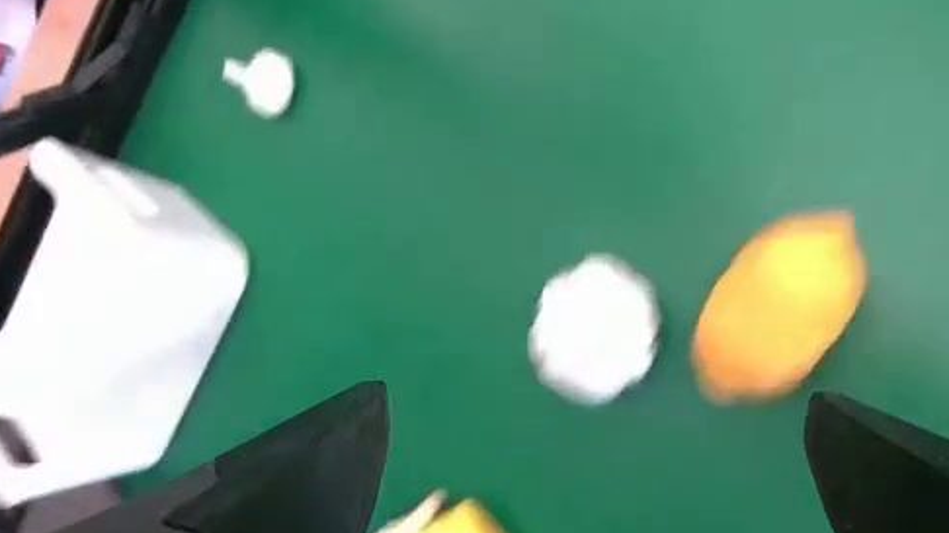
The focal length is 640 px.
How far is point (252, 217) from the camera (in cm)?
42.5
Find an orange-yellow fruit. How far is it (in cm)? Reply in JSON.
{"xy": [783, 301], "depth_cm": 23.0}
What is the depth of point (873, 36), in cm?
26.3
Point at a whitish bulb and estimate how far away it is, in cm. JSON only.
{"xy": [596, 321], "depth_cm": 26.8}
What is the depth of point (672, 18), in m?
0.30
